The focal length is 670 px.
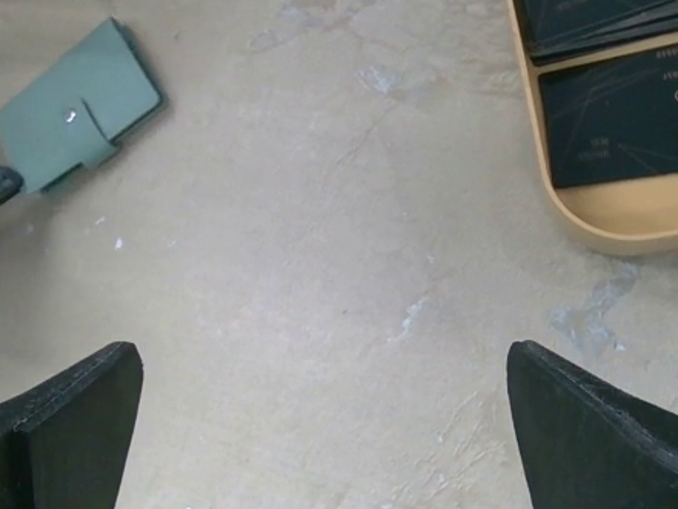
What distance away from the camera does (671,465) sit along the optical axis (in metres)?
0.08

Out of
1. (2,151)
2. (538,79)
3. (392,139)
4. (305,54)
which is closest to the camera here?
(538,79)

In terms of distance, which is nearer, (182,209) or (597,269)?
(597,269)

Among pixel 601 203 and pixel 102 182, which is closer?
pixel 601 203

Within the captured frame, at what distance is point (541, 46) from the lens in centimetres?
32.9

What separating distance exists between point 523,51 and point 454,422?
0.587ft

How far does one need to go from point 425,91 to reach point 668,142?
0.12 meters

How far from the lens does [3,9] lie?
48.0 cm

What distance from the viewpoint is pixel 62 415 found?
0.341 ft

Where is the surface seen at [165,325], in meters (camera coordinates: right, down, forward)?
(-0.101, 0.041, 0.385)

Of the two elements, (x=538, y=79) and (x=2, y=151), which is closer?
(x=538, y=79)

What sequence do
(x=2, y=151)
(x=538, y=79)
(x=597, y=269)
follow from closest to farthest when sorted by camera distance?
1. (x=597, y=269)
2. (x=538, y=79)
3. (x=2, y=151)

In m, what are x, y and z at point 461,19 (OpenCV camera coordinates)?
(0.067, -0.128, 0.371)

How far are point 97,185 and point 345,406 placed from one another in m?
0.21

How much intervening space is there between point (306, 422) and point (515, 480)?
109mm

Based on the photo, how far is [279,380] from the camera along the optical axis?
357mm

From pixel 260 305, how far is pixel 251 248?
0.110 feet

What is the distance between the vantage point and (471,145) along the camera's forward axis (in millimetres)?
354

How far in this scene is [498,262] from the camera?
0.34 m

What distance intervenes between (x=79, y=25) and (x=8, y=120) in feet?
0.27

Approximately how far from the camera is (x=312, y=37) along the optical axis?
397 millimetres

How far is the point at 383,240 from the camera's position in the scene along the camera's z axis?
0.36 meters

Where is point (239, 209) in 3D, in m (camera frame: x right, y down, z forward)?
(-0.058, -0.025, 0.387)
